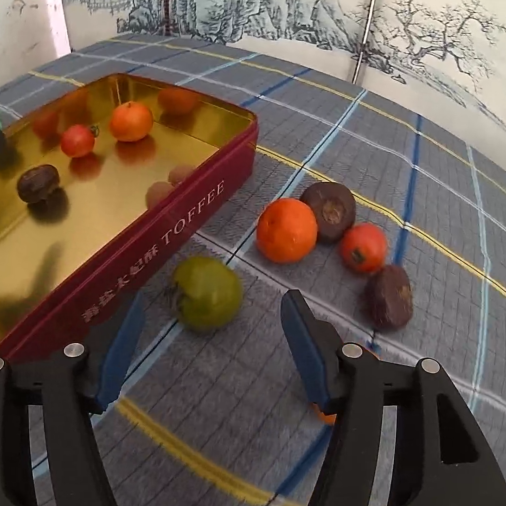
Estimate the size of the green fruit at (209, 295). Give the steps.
Actual size ≈ 3.7 cm
Edges: (204, 255), (214, 330)
Apparent size = √((214 - 204)² + (330 - 255)²) = 76 px
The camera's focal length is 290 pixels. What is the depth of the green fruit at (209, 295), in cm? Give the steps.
Depth = focal length × actual size / apparent size = 290 × 3.7 / 76 = 14.1 cm
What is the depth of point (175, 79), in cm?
36.5
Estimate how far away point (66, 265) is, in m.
0.168
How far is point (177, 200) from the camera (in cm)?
15.0
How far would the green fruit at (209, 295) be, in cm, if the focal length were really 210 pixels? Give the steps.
Depth = focal length × actual size / apparent size = 210 × 3.7 / 76 = 10.2 cm
